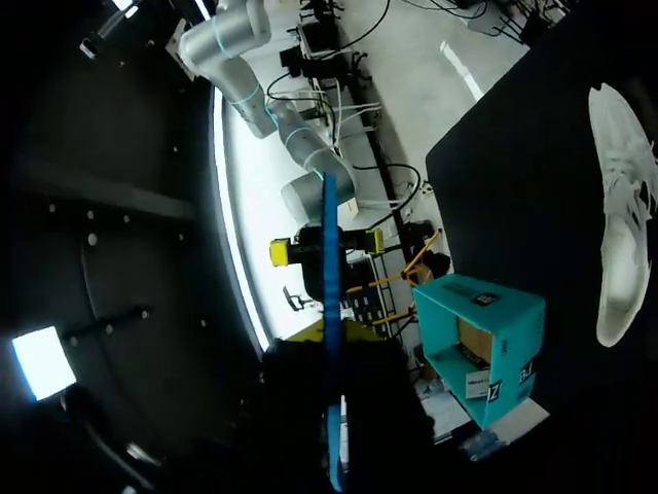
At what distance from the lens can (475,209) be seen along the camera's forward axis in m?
0.451

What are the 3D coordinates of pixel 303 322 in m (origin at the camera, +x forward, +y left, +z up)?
(3.049, 0.454, -1.204)

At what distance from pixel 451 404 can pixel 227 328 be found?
143.38 inches

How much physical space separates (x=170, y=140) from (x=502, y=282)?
449.1 cm

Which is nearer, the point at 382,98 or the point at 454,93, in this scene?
the point at 454,93

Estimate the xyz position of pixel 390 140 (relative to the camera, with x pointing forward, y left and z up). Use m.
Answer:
(2.599, -0.744, 1.347)

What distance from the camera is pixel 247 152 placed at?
3.077 meters

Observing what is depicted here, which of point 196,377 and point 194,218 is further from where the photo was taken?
point 194,218

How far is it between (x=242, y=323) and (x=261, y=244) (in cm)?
131.6

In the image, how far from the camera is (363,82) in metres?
2.656

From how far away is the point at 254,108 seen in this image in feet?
1.462

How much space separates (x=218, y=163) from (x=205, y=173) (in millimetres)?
489

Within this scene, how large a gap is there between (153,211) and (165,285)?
1.008 m

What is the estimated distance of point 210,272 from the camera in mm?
3037

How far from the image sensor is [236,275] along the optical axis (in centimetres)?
278.1

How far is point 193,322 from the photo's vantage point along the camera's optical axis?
8.372 feet

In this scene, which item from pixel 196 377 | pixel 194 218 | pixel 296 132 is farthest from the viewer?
pixel 194 218

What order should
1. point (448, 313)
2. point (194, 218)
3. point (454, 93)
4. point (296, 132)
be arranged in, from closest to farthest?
point (296, 132)
point (448, 313)
point (454, 93)
point (194, 218)

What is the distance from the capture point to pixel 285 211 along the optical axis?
306.7 centimetres

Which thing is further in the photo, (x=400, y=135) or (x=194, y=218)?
(x=194, y=218)

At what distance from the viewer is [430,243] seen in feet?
7.258

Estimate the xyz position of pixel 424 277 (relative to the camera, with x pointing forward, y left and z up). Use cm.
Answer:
(278.1, -123.7, -49.1)

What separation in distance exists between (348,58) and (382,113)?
1290 mm
